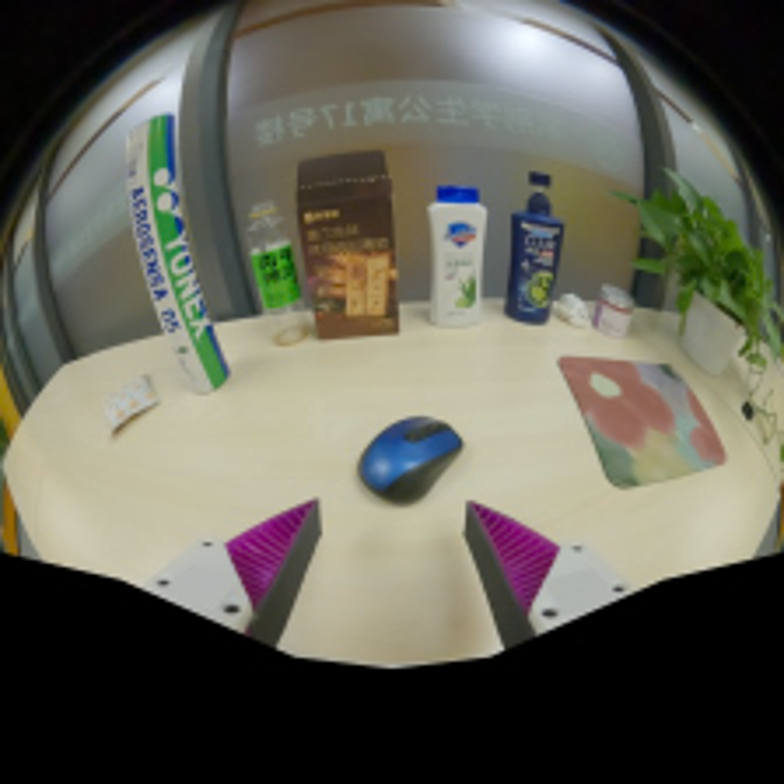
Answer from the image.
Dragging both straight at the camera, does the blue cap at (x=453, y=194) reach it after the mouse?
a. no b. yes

b. yes

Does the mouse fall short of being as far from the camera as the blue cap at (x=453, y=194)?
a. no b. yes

b. yes

